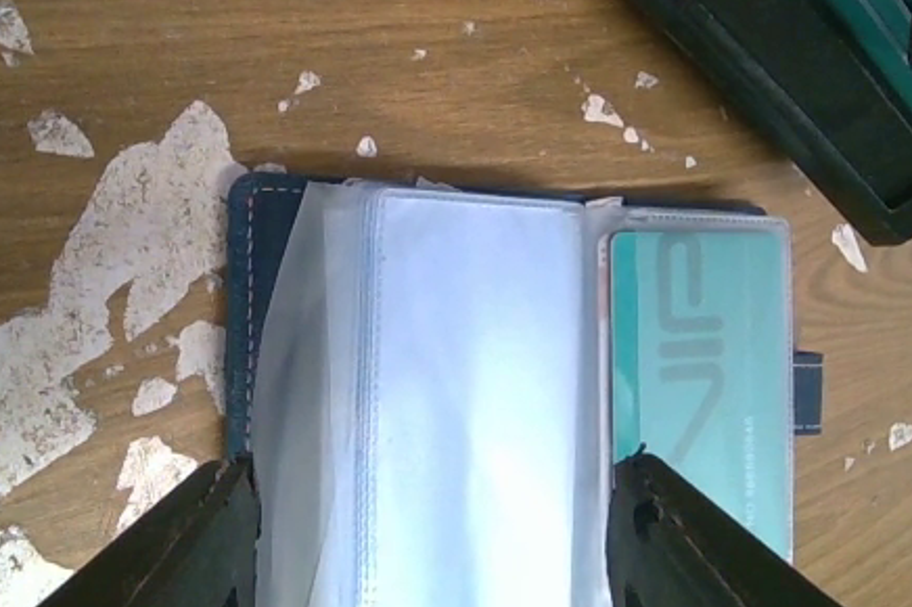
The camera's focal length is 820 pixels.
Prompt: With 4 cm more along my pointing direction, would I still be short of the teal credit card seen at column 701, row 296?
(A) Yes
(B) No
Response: (A)

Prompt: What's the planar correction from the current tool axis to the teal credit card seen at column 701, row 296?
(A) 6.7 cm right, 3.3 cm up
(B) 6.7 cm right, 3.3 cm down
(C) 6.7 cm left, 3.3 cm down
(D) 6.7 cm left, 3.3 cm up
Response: (B)

